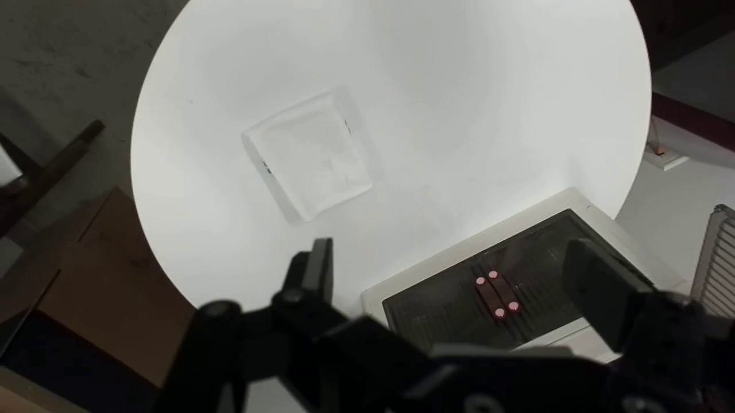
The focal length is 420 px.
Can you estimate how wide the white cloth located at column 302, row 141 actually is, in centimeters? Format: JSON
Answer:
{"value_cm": 13.4}
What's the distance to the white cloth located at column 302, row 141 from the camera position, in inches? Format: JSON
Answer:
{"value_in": 25.0}
